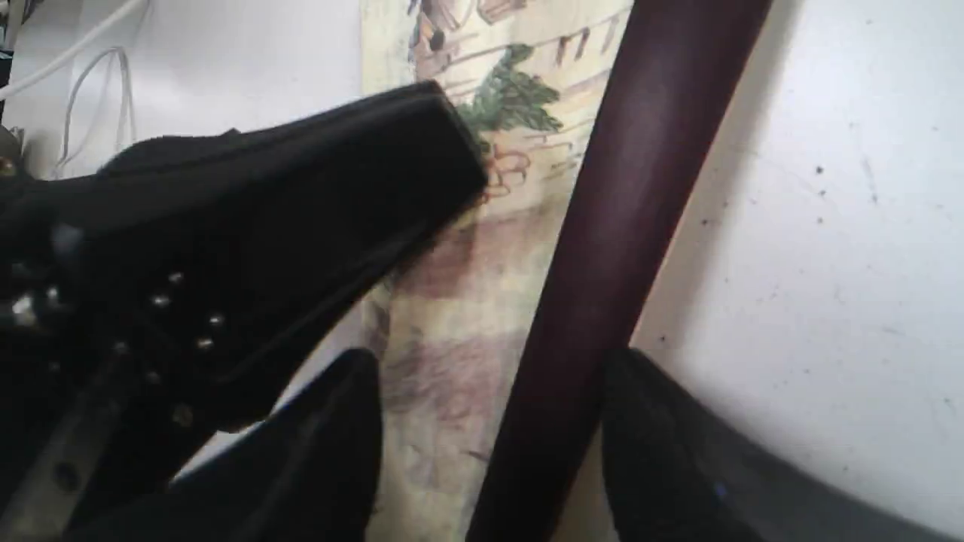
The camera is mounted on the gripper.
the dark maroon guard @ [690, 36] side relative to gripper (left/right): right
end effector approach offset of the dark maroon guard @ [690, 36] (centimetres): 2.0
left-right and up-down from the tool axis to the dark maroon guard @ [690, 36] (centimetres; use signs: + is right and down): 3.6, -6.1
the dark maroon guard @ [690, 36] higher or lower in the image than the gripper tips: higher
